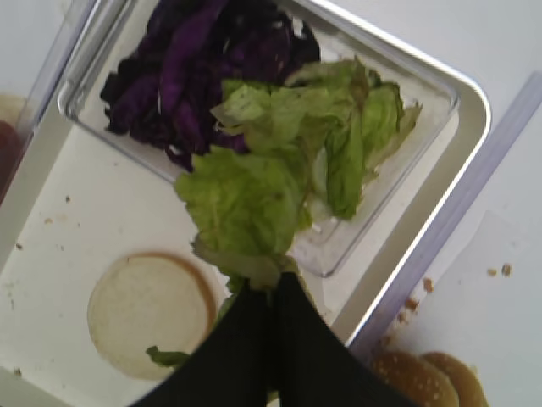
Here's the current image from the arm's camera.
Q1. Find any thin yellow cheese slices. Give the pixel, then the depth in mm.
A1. I can't see the thin yellow cheese slices here.

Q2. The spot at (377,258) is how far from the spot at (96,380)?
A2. 234 mm.

